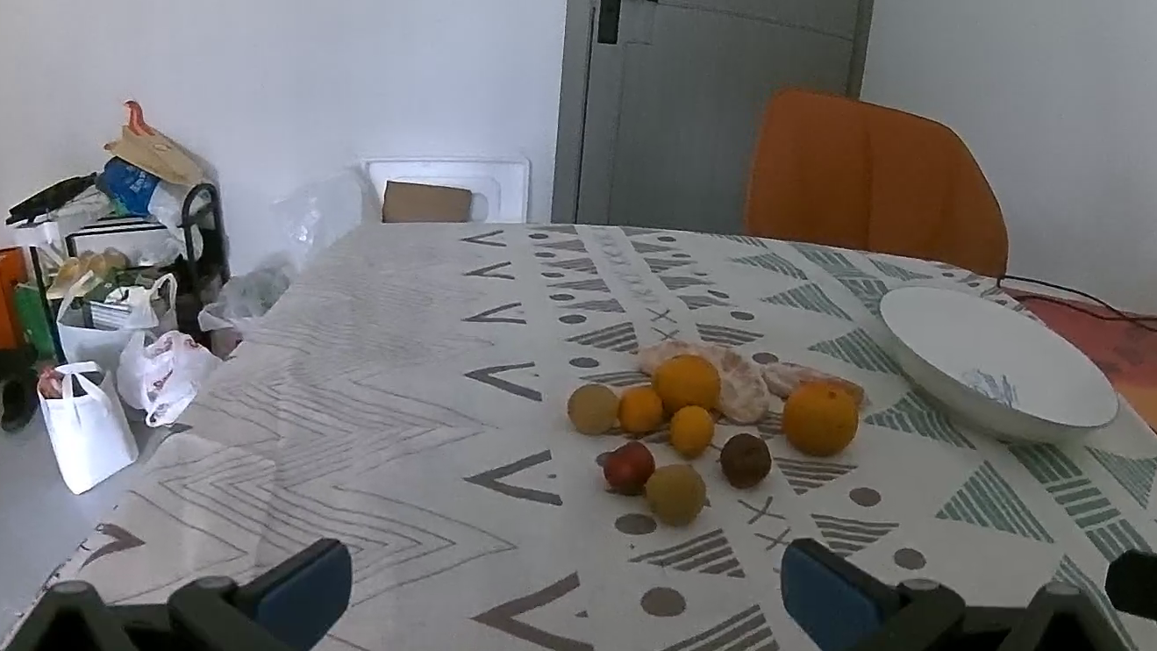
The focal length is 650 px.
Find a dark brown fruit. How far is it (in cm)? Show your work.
Location: (744, 459)
Edge pixels: (731, 437), (759, 483)
Size in pixels = sqrt((759 - 731)**2 + (483 - 437)**2) = 54 px
True size ~ 2.7 cm
Depth = focal length * true size / size in pixels = 650 * 2.7 / 54 = 32.5 cm
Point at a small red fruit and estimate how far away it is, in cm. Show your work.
Location: (632, 462)
Edge pixels: (614, 491), (642, 443)
Size in pixels = sqrt((642 - 614)**2 + (491 - 443)**2) = 56 px
True size ~ 2.6 cm
Depth = focal length * true size / size in pixels = 650 * 2.6 / 56 = 30.2 cm
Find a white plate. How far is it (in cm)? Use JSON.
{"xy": [997, 368], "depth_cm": 45.3}
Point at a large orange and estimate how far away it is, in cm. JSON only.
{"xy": [822, 415], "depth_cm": 33.6}
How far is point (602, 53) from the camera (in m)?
1.633
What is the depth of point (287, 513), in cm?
27.5
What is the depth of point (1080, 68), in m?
0.860
